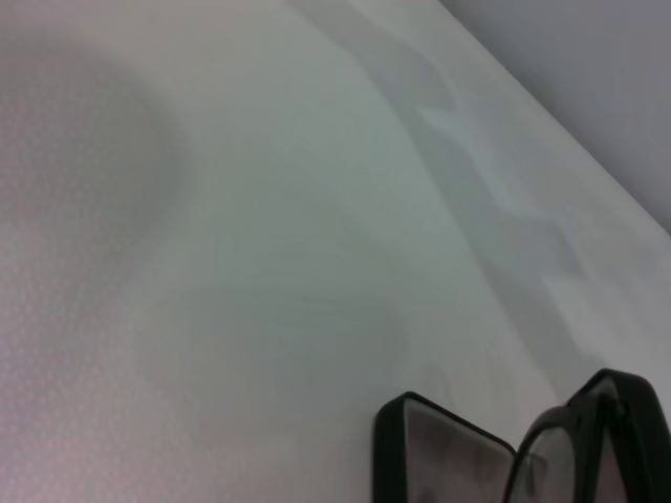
(1) What's the camera's distance to point (217,344)? (Unit: centimetres)
Solution: ~18.5 centimeters
(2) What's the camera's distance to point (149,264)? (Unit: centimetres)
Solution: ~18.3 centimeters
(3) What's the camera's distance to point (444,481)? (Unit: centimetres)
Solution: ~20.9 centimeters
